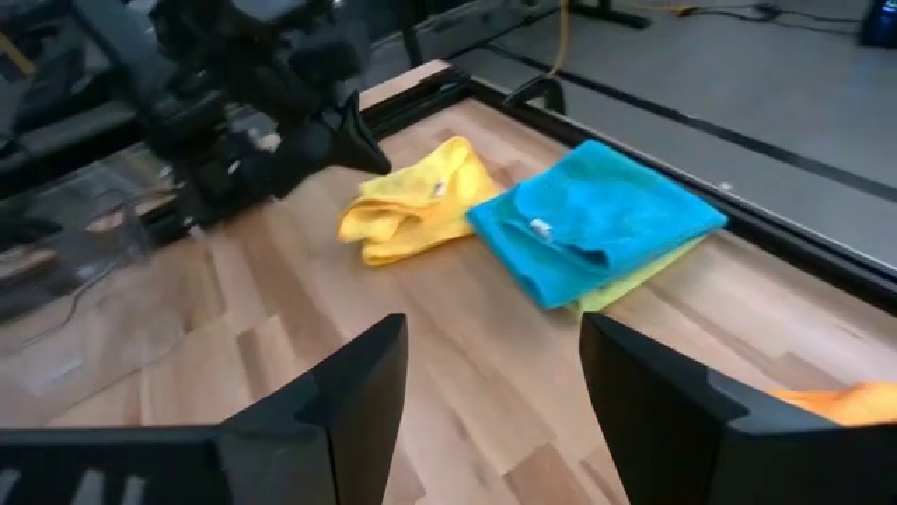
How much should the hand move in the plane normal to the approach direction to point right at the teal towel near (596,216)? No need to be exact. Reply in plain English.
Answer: The alignment correction needed for the teal towel near (596,216) in the gripper's own frame is 11 cm to the right and 5 cm down.
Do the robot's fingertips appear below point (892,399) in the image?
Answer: No.
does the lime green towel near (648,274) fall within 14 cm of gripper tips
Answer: No.
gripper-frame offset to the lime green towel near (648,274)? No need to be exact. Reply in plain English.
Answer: Measured from the fingertips in the end effector's frame, the lime green towel near (648,274) lies 15 cm to the right, 9 cm down and 25 cm forward.
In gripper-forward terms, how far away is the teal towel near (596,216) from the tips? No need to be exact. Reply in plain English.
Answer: The fingertips would draw even with the teal towel near (596,216) after a forward move of 28 cm.
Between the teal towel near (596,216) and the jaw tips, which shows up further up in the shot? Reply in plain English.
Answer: The teal towel near (596,216) is further up in the shot.
